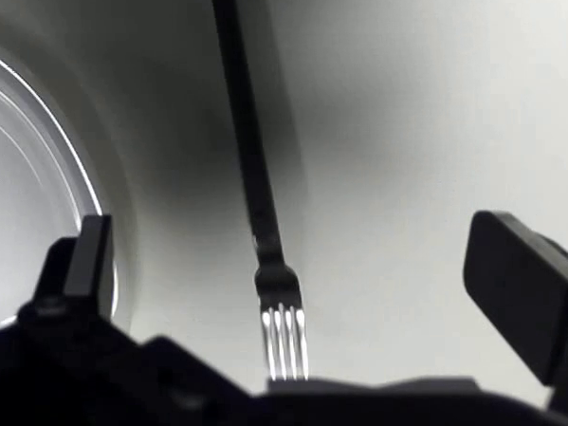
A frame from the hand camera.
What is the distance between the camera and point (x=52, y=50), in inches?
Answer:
10.8in
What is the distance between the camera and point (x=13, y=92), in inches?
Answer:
10.6in
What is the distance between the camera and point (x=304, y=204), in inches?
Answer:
12.1in
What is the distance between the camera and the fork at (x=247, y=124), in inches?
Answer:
11.4in
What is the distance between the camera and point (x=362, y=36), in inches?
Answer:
10.7in
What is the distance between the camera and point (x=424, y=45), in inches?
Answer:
10.7in
